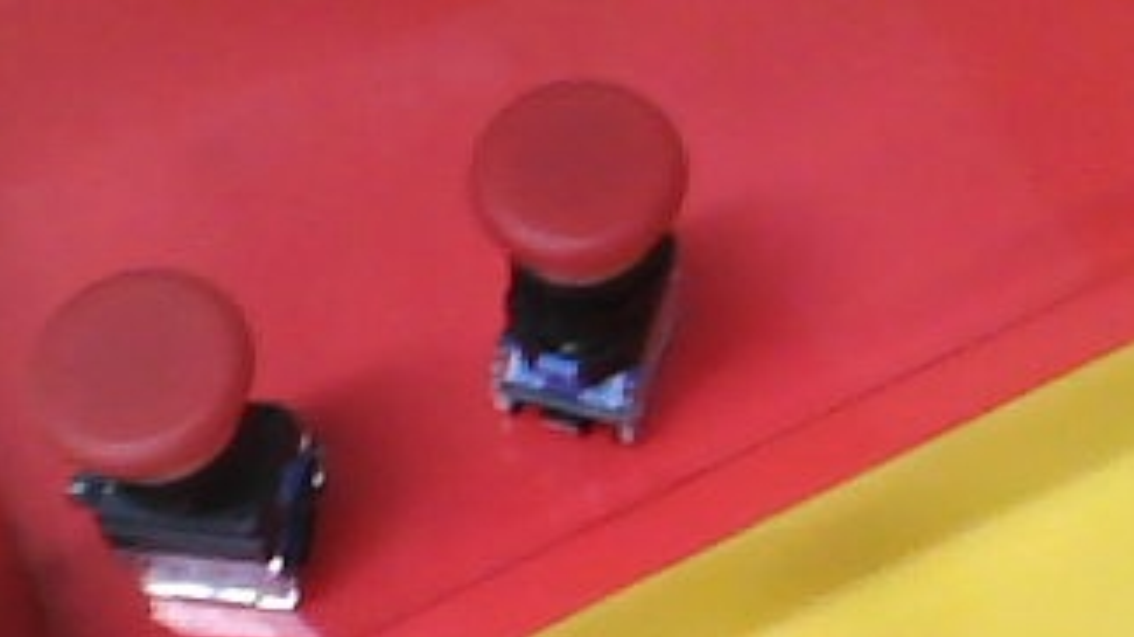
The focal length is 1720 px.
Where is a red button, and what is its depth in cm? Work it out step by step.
Pixel: (141, 369)
Edge pixels: (33, 376), (250, 376)
Size in the image = 250 − 33 = 217 px
Physical size ≈ 3.6 cm
Distance = focal length × physical size ÷ size in the image = 1720 × 3.6 ÷ 217 = 28.5 cm
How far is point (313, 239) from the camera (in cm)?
38.5
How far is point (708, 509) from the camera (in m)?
0.322
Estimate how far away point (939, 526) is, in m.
0.346
